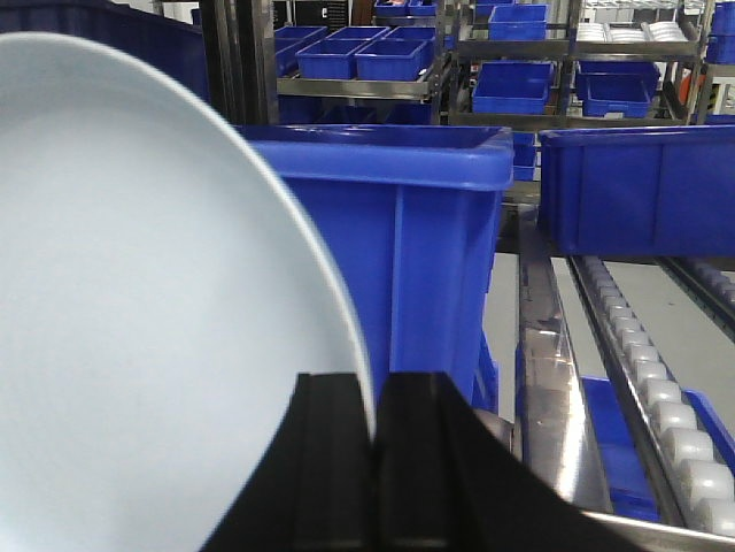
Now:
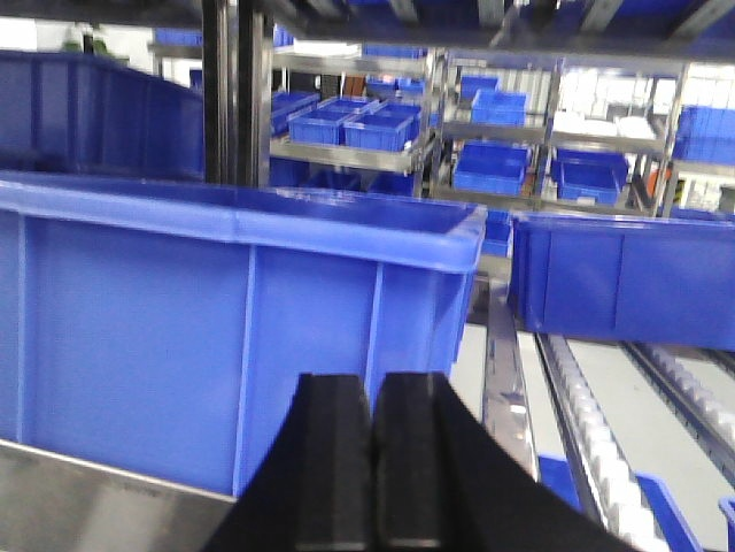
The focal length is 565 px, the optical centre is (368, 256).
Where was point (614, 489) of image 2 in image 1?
[666, 413]
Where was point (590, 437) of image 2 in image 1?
[636, 360]
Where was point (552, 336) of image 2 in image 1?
[588, 257]
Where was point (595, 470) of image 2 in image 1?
[643, 394]
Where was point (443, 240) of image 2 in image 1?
[472, 155]
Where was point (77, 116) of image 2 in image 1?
hidden
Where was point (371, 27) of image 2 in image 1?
out of view
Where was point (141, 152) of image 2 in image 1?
hidden
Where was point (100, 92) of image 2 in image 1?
[95, 36]
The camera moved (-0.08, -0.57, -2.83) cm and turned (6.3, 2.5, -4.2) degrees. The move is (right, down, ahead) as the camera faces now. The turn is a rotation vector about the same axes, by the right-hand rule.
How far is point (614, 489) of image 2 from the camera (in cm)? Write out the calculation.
In image 1: (666, 413)
Lens distortion: small
Without the rotation = (666, 413) rotated by (-6.3, -2.5, 4.2) degrees = (631, 499)
Parallax in x = 631 - 614 = 17 px
Pixels from centre = 631 - 368 = 263 px
Depth = (focal length * move right - pixels from centre * move ahead) / parallax = (565 * (-0.08) - 263 * (-2.83)) / 17 = (-45.2 - (-744.29)) / 17 = 699.09 / 17 = 41.1 cm
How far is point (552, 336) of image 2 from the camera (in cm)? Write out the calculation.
In image 1: (588, 257)
Lens distortion: small
Without the rotation = (588, 257) rotated by (-6.3, -2.5, 4.2) degrees = (559, 334)
Parallax in x = 559 - 552 = 7 px, too small to triangulate
Depth by eye ~ 83.8 cm
